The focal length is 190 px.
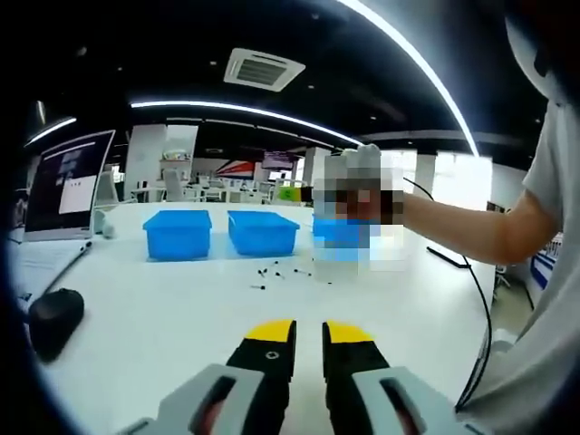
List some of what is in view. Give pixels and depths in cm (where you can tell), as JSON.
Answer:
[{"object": "laptop", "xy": [63, 194]}, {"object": "mouse", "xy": [53, 317]}, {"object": "white table", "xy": [181, 308], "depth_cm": 15.4}]

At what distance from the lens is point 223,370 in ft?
0.18

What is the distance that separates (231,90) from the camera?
243.2 centimetres

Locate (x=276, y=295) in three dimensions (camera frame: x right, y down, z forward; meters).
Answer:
(-0.032, 0.071, 0.216)

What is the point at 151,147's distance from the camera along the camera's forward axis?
3.12 metres

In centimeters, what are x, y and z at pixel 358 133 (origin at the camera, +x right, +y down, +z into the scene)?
(140.9, -263.3, 428.7)

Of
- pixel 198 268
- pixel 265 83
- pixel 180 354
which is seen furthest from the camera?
pixel 265 83

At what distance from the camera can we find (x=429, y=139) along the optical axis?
10.981 ft

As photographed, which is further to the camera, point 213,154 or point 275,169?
point 213,154

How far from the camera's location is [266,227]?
1.083 feet

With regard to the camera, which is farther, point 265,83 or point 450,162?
point 450,162

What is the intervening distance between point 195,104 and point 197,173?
86.84 inches

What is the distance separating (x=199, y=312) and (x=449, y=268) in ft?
1.75

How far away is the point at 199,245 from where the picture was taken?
0.919 ft

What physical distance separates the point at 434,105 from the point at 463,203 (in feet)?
7.99

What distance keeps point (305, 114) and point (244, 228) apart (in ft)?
13.65

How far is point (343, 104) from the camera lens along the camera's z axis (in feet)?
9.46

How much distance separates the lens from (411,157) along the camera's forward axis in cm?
427.9
